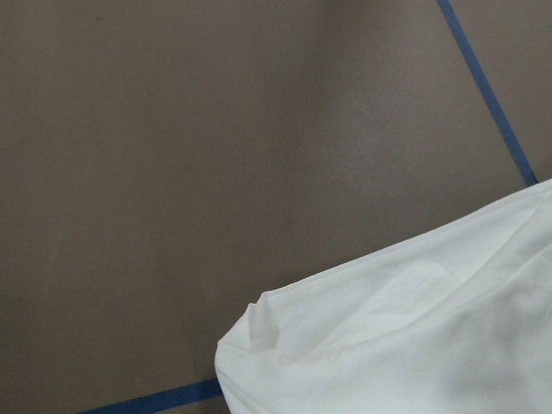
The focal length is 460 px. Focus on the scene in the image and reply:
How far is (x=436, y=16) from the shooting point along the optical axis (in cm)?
38.1

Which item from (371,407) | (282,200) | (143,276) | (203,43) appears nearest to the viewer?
(371,407)

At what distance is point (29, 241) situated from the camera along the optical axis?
294 millimetres

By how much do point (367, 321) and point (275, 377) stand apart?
6.5cm

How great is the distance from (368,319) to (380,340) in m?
0.014

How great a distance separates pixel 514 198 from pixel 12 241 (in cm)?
33.6

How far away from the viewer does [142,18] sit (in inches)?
14.41

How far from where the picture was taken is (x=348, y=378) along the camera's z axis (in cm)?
26.1

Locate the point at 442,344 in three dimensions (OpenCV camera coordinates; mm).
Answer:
(98, 81, 272)

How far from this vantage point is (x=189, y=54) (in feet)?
1.165

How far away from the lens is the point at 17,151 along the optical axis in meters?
0.318

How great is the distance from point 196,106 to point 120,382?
19.2 centimetres

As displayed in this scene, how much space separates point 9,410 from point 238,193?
0.607ft

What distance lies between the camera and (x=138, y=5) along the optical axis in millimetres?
371

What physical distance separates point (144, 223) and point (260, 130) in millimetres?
105

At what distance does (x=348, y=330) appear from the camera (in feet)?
0.900

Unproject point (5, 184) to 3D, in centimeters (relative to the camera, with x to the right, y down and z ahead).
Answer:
(-18.1, -1.5, 30.8)

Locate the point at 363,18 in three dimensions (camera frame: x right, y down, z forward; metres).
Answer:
(0.071, -0.153, 0.376)

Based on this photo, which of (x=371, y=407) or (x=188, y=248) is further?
(x=188, y=248)

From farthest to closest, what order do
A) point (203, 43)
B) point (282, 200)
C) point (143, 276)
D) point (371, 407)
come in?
point (203, 43) > point (282, 200) > point (143, 276) > point (371, 407)

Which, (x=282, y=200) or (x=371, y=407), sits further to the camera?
(x=282, y=200)

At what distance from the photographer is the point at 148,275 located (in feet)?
0.949

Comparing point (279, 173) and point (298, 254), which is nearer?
point (298, 254)
